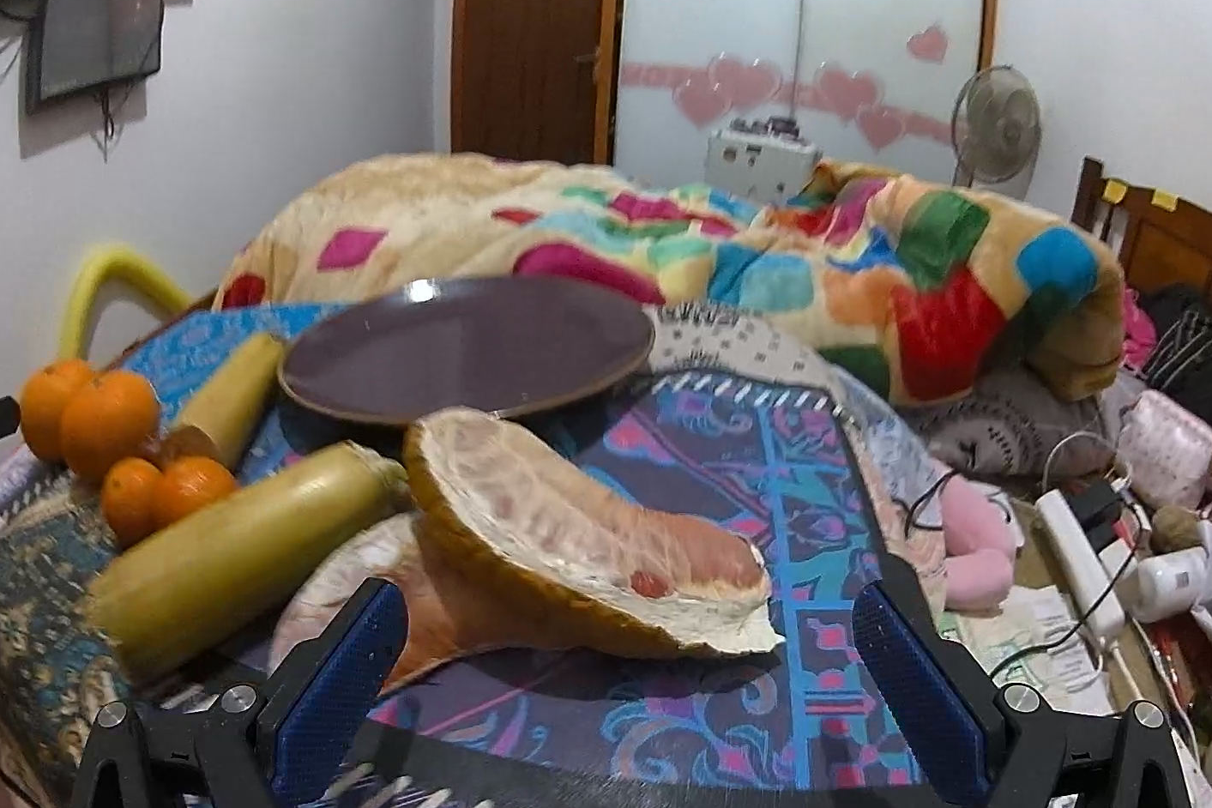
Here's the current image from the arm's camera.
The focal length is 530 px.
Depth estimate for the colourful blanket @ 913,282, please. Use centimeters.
Approximately 56.3 cm
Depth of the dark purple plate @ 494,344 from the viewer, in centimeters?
Approximately 27.7 cm
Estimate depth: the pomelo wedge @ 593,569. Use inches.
Approximately 4.8 in
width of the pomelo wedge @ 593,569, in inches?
Approximately 1.7 in
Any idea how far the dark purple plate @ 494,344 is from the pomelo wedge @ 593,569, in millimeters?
Approximately 186 mm
